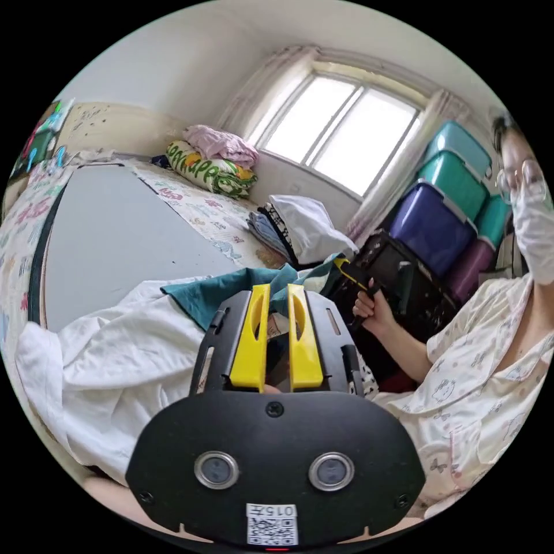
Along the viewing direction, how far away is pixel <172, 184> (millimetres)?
Pixel <172, 184> has a depth from the camera of 1083 mm.

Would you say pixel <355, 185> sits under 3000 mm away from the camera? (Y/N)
Y.

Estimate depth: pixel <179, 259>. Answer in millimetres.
Along the camera's viewing axis, pixel <179, 259> is 440 mm out.

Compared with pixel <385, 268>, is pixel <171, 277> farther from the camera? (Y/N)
N.

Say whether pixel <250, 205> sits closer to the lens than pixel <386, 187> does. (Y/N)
N.

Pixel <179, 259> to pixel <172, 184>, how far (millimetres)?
The segment joining pixel <179, 259> and pixel <172, 184> has a length of 1204 mm.

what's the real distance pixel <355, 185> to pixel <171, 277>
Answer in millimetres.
From pixel <355, 185> to pixel <171, 277> it is 2241 mm.

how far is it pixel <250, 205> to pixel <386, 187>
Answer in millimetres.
The real-world distance between pixel <250, 205> and pixel <386, 187> is approximately 1567 mm.

